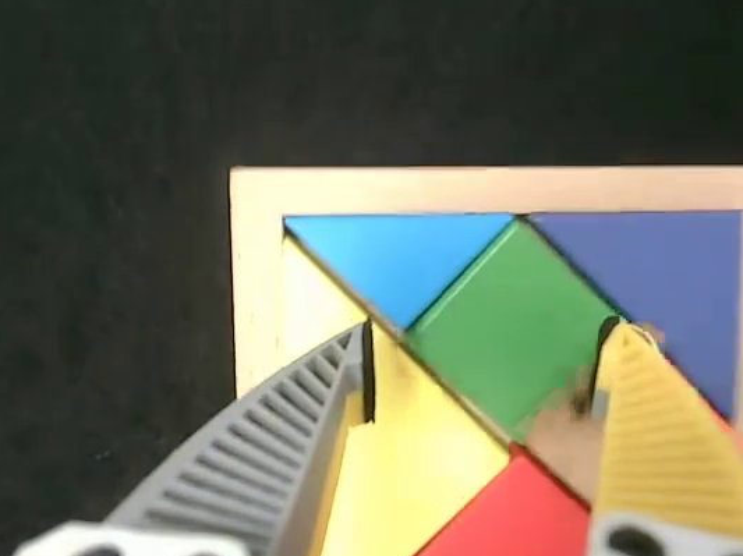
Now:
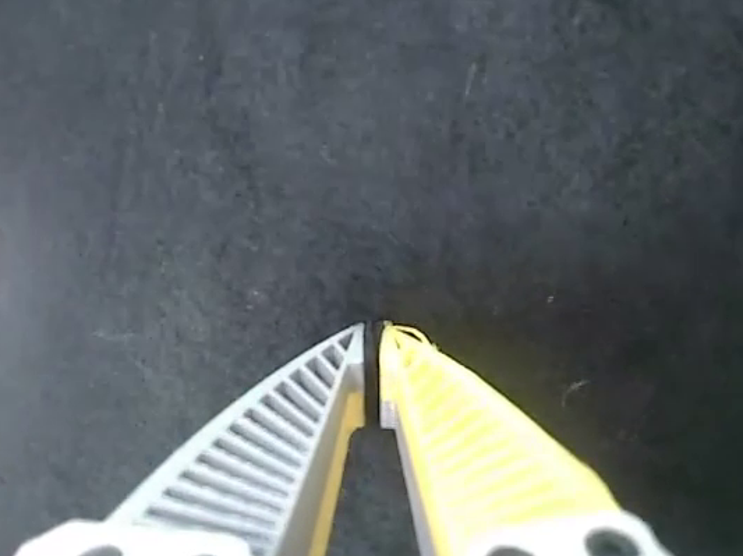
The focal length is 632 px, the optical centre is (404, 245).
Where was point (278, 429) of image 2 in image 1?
on the gripper
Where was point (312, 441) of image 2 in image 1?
on the gripper
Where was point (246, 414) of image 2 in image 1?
on the gripper
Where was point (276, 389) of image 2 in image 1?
on the gripper
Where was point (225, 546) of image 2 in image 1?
on the gripper
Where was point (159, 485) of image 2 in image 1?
on the gripper
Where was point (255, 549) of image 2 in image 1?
on the gripper
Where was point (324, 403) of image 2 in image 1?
on the gripper
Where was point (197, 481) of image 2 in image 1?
on the gripper
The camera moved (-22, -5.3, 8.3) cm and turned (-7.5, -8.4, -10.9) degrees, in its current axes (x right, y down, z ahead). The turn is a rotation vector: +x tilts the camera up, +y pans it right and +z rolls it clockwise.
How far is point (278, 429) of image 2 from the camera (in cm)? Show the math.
Same point in image 1: it moves with the camera, so can't triangulate
Estimated depth ≈ 9.7 cm
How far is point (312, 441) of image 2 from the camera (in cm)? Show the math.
Same point in image 1: it moves with the camera, so can't triangulate
Estimated depth ≈ 9.6 cm
